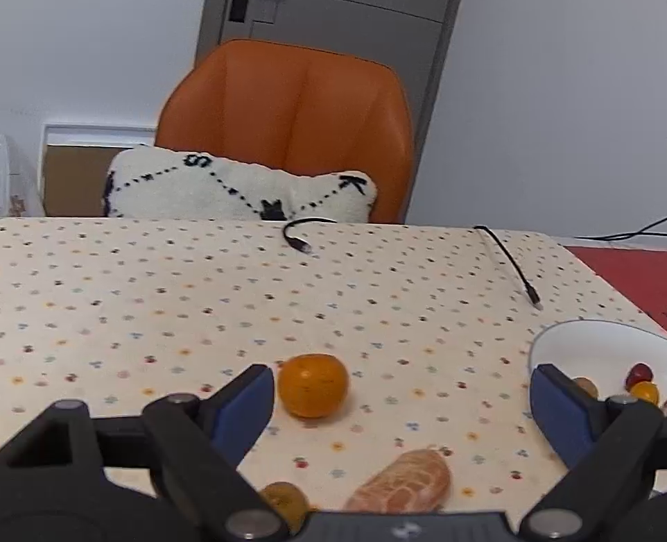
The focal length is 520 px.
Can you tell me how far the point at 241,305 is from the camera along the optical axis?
0.403 meters

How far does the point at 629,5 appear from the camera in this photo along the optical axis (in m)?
0.977

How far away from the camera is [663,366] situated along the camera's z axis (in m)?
0.367

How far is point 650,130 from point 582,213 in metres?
0.287

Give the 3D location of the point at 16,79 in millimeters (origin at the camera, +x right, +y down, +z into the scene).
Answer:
(-1047, -589, 1350)

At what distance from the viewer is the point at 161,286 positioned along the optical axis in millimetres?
407

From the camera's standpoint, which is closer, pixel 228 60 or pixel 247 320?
pixel 247 320

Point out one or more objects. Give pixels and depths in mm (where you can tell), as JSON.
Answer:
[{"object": "whole mandarin", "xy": [312, 384], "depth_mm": 290}, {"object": "brown longan", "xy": [284, 502]}, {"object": "orange chair", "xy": [290, 114], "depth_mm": 949}]

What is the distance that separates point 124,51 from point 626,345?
5.230 feet

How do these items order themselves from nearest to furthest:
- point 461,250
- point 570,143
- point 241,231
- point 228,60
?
1. point 241,231
2. point 461,250
3. point 228,60
4. point 570,143

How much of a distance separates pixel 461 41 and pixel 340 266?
1.490 m

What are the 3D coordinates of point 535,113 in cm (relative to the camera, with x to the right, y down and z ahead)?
(56.5, -44.8, 133.3)

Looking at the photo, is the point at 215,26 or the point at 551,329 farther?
the point at 215,26

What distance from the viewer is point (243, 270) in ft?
1.491

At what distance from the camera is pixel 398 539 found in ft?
0.190

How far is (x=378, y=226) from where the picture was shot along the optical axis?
0.598 m

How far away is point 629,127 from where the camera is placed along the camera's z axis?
102.4cm

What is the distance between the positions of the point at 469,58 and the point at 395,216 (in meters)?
1.020
